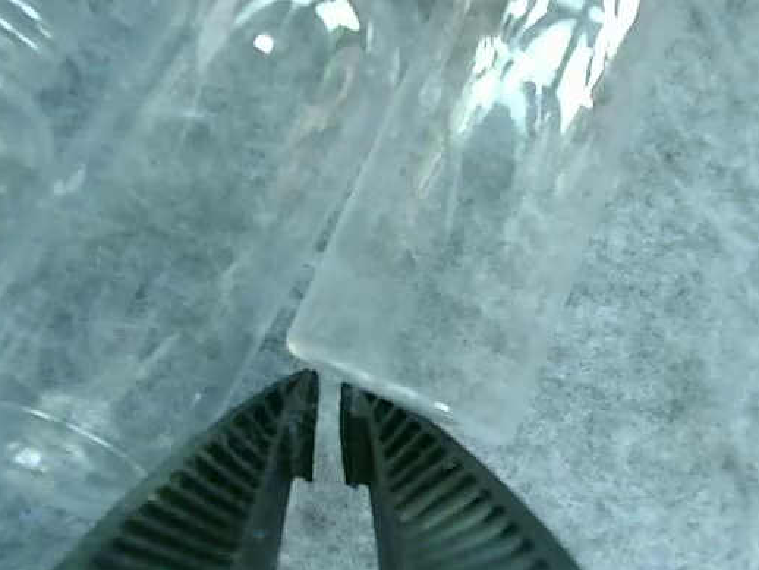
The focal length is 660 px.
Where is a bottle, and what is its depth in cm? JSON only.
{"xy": [435, 298], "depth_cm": 13.5}
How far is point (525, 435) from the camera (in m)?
0.138
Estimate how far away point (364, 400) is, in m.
0.114
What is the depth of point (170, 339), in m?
0.126
